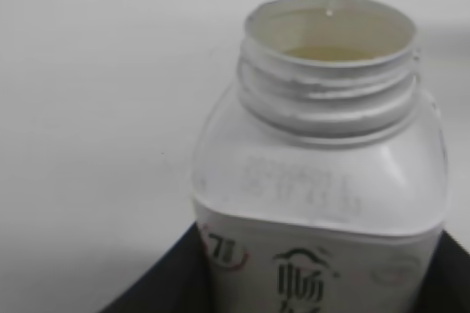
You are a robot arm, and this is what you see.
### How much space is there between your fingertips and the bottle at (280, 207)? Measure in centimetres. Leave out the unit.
3.7

